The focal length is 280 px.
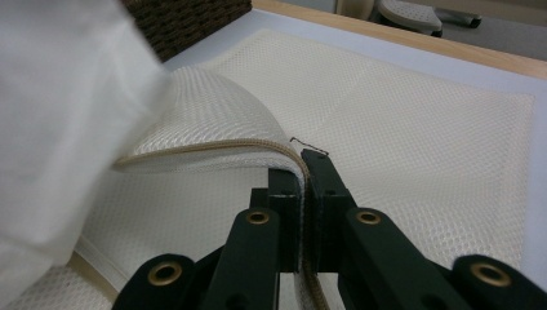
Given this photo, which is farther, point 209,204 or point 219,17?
point 219,17

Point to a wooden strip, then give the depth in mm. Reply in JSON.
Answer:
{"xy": [421, 39], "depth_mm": 369}

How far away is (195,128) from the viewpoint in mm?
111

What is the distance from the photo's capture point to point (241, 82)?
0.28m

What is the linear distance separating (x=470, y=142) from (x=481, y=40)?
167.9cm

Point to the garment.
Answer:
(58,129)

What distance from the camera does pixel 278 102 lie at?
260 mm

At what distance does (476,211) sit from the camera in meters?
0.18

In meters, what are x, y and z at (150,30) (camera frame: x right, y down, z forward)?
(-0.126, -0.128, 0.287)

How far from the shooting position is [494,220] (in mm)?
174

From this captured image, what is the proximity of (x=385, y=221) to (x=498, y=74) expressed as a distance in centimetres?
31.6

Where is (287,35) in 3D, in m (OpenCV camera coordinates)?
(0.018, -0.149, 0.350)

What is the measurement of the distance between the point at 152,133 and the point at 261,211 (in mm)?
72

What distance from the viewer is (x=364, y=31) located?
37.4 cm

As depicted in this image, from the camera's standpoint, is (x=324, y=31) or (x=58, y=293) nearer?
(x=58, y=293)

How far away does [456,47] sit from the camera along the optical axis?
1.172 ft

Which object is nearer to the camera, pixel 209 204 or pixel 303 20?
pixel 209 204

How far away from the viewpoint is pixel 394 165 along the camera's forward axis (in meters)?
0.20

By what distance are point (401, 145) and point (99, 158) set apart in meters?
0.20
